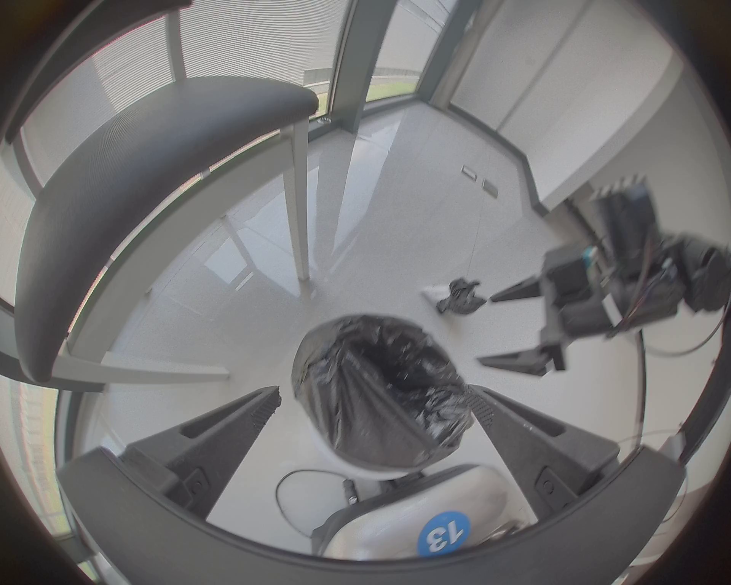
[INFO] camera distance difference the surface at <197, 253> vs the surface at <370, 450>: 27.3 cm.
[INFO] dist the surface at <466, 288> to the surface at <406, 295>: 17.9 cm.
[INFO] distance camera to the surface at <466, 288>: 48.5 cm.
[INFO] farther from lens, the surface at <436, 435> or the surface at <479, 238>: The surface at <479, 238>.
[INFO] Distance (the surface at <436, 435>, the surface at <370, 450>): 10.5 cm.
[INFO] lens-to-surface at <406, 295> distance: 59.5 cm.
